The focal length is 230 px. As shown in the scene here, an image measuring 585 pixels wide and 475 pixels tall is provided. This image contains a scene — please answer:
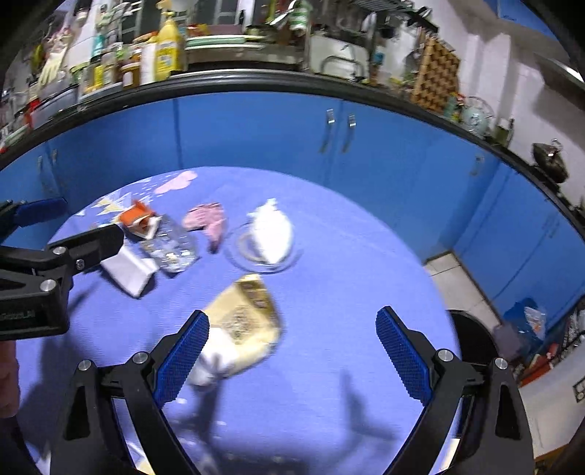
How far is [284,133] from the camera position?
0.47 metres

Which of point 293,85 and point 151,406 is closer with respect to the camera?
point 151,406

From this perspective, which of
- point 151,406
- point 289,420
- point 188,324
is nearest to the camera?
point 151,406

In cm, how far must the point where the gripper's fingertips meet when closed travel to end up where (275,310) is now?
4.5

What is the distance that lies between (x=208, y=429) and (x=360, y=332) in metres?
0.15

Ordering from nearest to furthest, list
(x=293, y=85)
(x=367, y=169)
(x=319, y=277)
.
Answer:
(x=319, y=277) → (x=293, y=85) → (x=367, y=169)

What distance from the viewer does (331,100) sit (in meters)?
0.43

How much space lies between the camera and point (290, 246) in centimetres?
25.0

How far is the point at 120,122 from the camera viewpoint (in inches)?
12.29

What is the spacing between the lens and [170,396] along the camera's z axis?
0.199ft

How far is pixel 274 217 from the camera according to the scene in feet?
0.82

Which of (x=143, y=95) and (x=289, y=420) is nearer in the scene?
(x=289, y=420)

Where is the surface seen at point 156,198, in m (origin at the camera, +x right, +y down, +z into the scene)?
(-0.216, -0.079, 0.304)

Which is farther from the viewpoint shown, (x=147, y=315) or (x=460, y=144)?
(x=460, y=144)

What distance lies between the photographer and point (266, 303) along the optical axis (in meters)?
0.17

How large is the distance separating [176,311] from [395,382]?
0.21 metres

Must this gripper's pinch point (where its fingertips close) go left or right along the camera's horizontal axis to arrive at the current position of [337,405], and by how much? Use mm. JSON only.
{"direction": "right", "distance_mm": 34}

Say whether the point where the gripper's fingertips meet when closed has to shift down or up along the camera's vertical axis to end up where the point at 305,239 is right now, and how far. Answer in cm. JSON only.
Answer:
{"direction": "up", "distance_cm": 4.8}

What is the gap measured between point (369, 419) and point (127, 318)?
0.23 metres

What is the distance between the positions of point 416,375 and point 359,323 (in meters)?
0.14

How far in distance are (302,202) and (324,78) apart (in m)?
0.36

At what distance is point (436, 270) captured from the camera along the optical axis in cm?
112.8

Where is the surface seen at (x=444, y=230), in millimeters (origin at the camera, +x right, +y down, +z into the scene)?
(794, -95, 979)

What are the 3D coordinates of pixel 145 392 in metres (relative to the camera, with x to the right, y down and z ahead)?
(-0.046, 0.045, 0.048)

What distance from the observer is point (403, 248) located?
0.947ft

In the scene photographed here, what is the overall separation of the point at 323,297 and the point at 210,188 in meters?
0.25

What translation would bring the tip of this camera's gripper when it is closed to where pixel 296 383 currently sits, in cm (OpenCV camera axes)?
(0.2, 6.8, 2.2)
